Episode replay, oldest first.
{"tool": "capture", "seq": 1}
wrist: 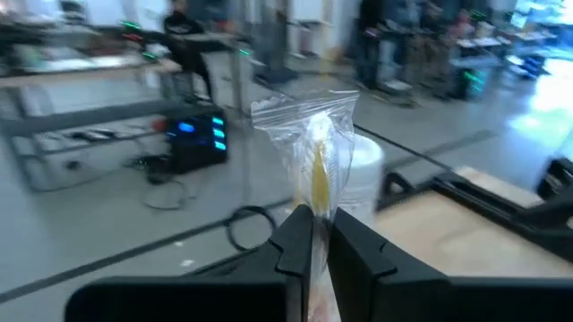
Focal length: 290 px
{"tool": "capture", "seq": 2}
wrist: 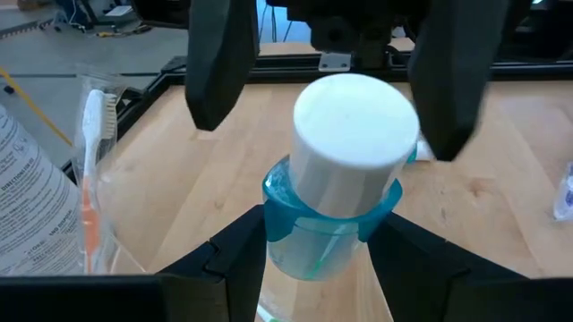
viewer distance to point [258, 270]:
0.3 ft
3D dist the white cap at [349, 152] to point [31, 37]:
17.6 ft
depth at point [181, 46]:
9.8 ft
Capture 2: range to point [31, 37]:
12.5 ft
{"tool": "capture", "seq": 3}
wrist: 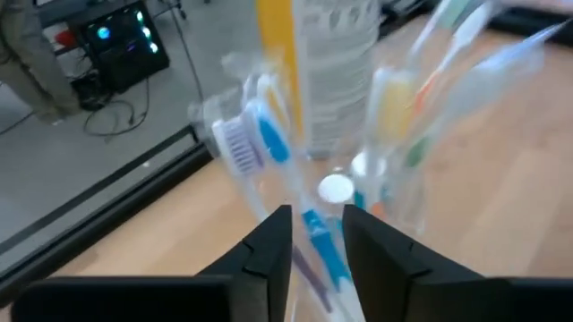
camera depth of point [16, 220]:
4.7 ft
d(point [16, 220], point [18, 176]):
1.2 ft
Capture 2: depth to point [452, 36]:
0.2 ft
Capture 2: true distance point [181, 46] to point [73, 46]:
5.0 ft
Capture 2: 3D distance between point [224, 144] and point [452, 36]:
1.1 ft
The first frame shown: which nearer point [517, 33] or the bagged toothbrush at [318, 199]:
The bagged toothbrush at [318, 199]
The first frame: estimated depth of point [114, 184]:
7.5 ft
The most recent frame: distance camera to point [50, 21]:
5.8 ft
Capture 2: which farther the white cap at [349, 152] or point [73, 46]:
Point [73, 46]
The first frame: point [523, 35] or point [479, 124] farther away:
Point [523, 35]
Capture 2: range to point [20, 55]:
11.0 ft
